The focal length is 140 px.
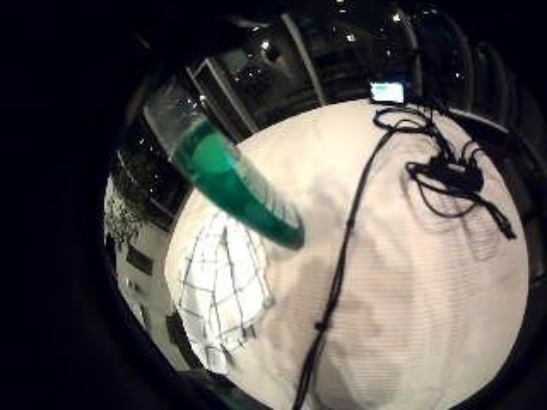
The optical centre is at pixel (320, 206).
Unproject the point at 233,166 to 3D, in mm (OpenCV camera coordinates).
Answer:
(-65, -30, 88)

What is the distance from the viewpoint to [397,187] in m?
0.175

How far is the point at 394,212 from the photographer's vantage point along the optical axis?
0.159 metres

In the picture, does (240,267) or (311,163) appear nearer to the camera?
(240,267)

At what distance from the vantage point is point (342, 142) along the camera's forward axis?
261 mm

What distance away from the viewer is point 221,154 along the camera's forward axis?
0.260 ft

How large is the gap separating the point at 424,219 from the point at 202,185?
222 millimetres

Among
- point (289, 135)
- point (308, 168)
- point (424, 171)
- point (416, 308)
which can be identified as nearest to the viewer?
point (416, 308)

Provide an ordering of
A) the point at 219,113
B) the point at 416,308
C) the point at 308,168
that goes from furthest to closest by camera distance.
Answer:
the point at 219,113 → the point at 308,168 → the point at 416,308

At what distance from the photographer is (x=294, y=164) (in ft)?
0.891

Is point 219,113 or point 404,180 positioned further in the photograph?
point 219,113

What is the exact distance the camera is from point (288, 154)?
11.95 inches

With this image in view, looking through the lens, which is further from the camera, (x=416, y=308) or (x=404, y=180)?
(x=404, y=180)

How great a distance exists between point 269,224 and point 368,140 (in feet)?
0.762

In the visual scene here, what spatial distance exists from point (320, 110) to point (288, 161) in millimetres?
268

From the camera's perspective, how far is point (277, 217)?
13.1 cm

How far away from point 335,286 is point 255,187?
12.8 cm

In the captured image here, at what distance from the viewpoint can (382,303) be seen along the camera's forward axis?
0.369ft

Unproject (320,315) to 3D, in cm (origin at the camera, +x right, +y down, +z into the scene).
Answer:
(0.0, 12.0, 12.5)

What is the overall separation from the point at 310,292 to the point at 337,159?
211 millimetres

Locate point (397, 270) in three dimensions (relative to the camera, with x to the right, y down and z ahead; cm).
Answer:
(8.2, 6.8, 12.5)

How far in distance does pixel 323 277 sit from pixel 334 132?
292 mm

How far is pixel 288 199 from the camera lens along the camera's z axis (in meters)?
0.230
